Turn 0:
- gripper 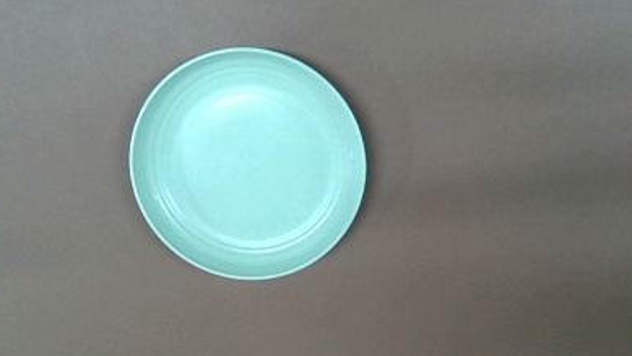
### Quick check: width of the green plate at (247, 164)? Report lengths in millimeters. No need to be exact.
I'd estimate 200 millimeters.

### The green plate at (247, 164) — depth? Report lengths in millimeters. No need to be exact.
Looks like 550 millimeters.

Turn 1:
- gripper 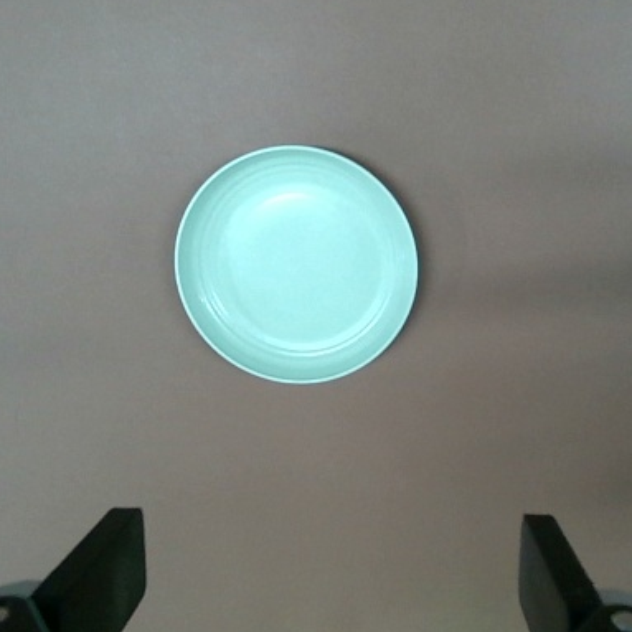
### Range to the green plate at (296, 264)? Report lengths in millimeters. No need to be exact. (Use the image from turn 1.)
About 544 millimeters.

